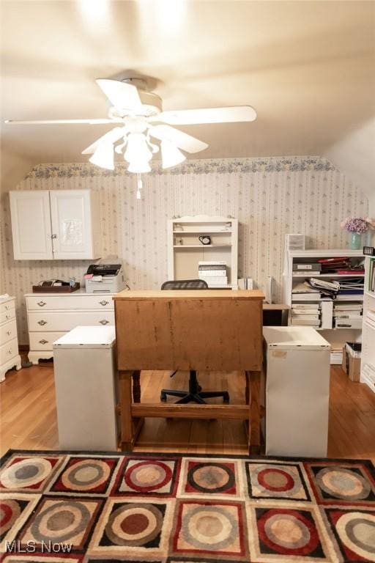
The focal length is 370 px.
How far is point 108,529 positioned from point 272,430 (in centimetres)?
110

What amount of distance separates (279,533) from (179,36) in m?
2.34

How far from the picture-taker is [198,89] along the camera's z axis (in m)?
2.23

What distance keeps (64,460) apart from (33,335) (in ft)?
6.81

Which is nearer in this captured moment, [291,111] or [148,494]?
[148,494]

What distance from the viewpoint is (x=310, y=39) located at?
65.2 inches

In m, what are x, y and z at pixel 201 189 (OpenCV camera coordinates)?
(0.16, -1.08, 4.32)

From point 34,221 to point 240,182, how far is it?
7.85 feet

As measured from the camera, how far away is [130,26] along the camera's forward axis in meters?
1.53

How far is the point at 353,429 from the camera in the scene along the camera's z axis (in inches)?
106

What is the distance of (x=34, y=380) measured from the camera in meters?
3.68

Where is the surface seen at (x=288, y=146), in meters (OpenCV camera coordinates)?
(1.03, -1.38, 3.76)

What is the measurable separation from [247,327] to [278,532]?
3.41 ft

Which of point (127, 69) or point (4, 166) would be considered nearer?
point (127, 69)

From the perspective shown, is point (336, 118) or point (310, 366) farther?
point (336, 118)

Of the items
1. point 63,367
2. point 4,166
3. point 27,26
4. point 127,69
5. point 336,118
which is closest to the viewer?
point 27,26

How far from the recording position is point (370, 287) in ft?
11.3

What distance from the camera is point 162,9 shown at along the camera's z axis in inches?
56.1

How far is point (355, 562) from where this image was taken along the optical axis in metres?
1.60

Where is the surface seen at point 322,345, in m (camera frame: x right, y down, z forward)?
(0.82, 0.39, 2.23)

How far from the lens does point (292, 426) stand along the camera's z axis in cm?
231

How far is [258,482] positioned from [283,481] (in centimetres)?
14

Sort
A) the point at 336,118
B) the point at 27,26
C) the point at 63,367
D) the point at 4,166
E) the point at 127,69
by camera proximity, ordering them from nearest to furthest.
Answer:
1. the point at 27,26
2. the point at 127,69
3. the point at 63,367
4. the point at 336,118
5. the point at 4,166
